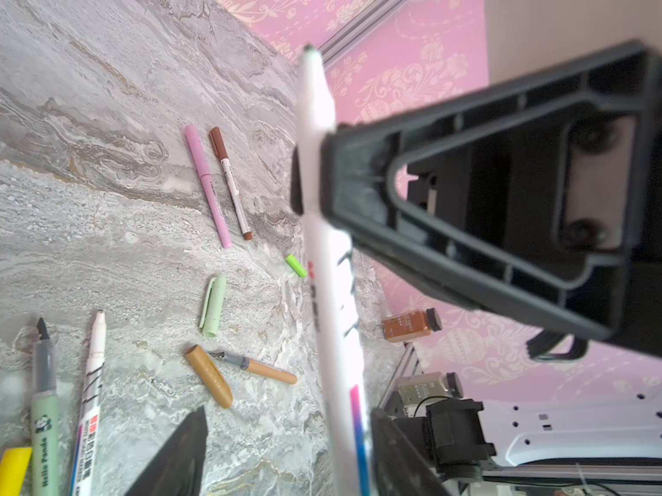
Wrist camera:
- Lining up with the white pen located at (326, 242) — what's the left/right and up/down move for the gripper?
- 0.9 cm right, 6.3 cm up
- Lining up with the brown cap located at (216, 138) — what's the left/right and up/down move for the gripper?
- 8.4 cm left, 4.5 cm up
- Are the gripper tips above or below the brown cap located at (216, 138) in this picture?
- Below
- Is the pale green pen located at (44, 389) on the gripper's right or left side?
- Left
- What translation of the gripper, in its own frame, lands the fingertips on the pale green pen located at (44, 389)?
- 13.4 cm left, 4.8 cm down, 5.6 cm forward
